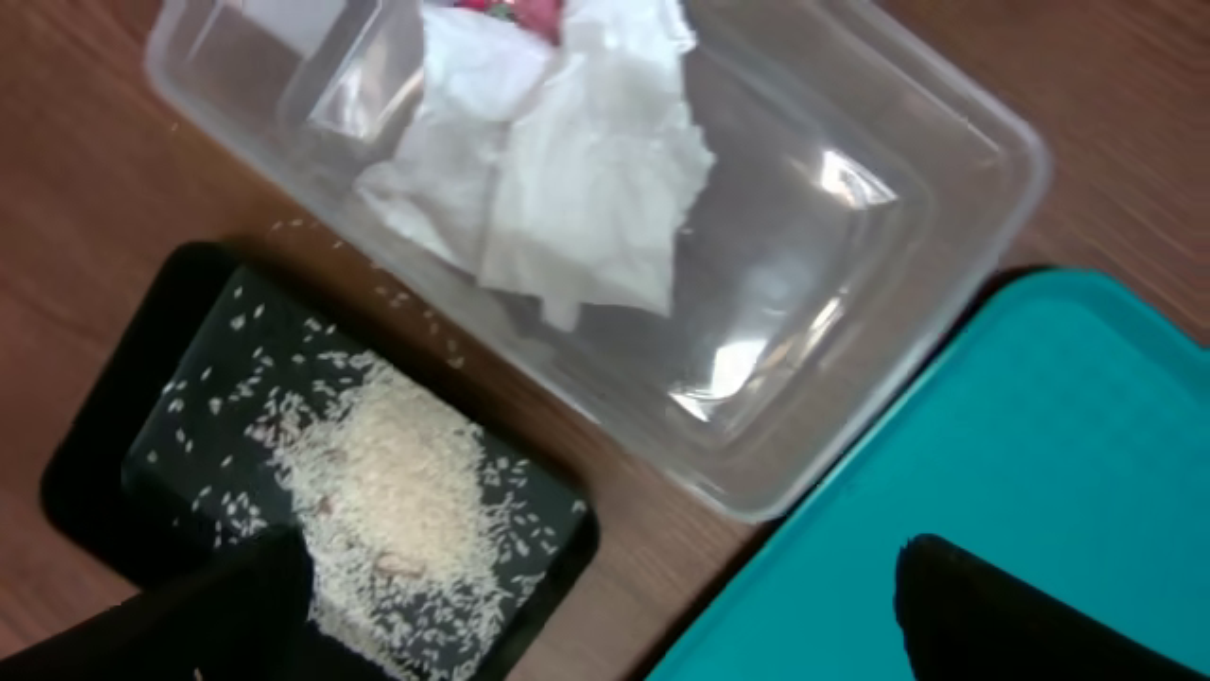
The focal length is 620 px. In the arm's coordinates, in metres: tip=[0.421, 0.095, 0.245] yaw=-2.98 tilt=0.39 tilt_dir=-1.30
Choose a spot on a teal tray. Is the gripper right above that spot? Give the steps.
Teal tray: pixel (1035, 454)
Spot straight below the gripper: (626, 372)
Error right in the picture ≈ 0.224 m
Error up in the picture ≈ -0.043 m
Picture right, in the arm's axes = (cos(yaw), sin(yaw)) = (cos(-2.98), sin(-2.98)) = (-0.987, -0.161)
Picture up, in the arm's axes = (-sin(yaw), cos(yaw)) = (0.161, -0.987)
Move = error right × picture right + error up × picture up = 0.224 × (-0.987, -0.161) + (-0.043) × (0.161, -0.987) = (-0.228, 0.006) m
Goal = tip + move = (0.421, 0.095) + (-0.228, 0.006) = (0.193, 0.101) m
Length of the move = √((-0.228)² + 0.006²) = 0.228 m
Lined up (within 0.02 m)? 0.228 ≥ 0.02, so no
